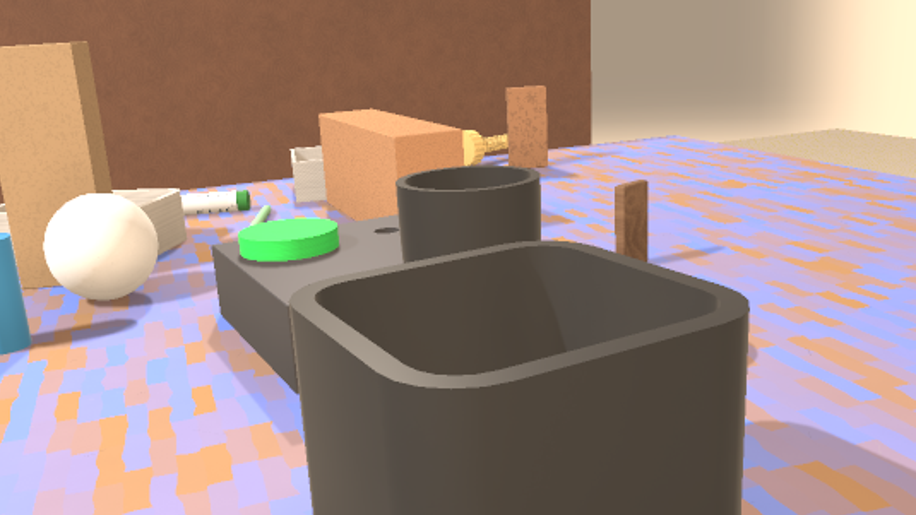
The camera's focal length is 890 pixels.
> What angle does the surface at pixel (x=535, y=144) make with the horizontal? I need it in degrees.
90°
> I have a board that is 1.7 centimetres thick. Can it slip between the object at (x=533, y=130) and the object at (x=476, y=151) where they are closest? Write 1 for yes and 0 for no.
1
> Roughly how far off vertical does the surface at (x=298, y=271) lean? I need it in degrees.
90°
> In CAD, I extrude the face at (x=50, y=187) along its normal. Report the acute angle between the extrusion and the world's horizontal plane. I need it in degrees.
0°
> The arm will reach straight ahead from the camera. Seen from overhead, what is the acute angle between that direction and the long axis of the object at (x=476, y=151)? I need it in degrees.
50°
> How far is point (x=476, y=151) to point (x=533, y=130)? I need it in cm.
6.8 centimetres
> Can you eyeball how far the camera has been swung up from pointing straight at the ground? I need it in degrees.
75°
